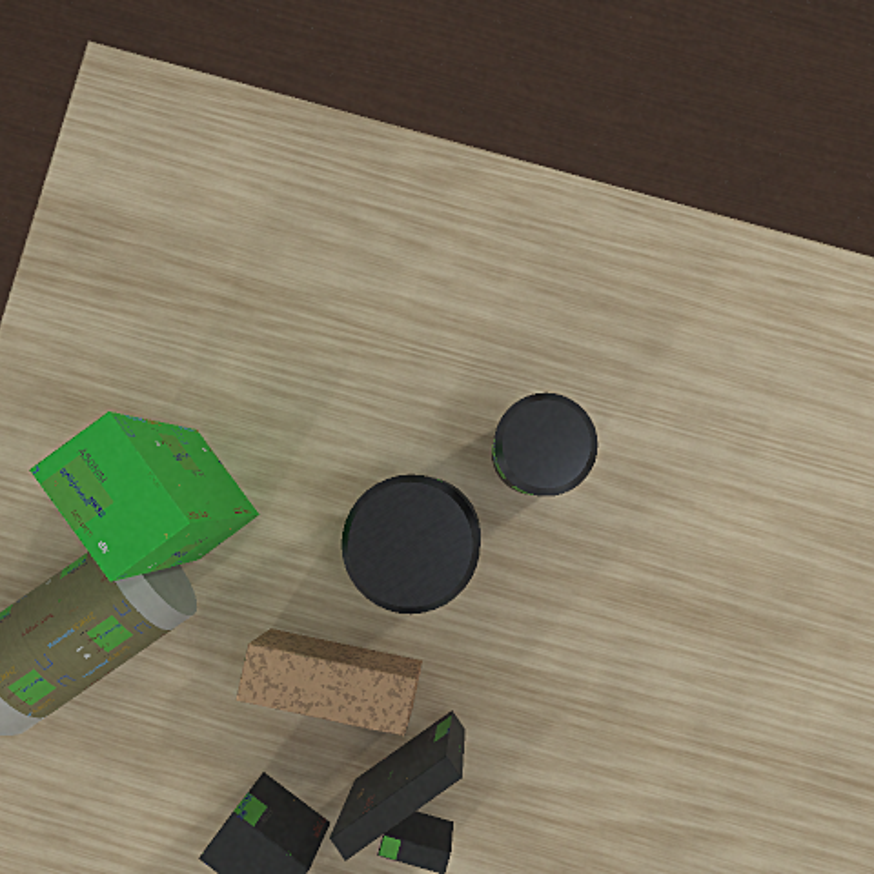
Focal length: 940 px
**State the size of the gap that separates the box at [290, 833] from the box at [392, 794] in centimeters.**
2.8

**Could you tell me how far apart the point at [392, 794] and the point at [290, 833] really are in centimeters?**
9.0

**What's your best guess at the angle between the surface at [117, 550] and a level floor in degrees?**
0

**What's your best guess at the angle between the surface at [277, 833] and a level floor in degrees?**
89

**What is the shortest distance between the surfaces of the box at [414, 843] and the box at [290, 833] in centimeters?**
3.5

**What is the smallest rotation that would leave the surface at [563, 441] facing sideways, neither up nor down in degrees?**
90

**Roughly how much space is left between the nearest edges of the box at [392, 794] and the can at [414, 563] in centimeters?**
7.6

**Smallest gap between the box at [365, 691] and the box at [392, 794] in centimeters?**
1.4

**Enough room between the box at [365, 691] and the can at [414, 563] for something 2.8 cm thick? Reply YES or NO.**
YES

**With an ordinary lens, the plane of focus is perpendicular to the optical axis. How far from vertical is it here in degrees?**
86

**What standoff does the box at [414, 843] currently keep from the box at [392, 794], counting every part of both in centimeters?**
1.1

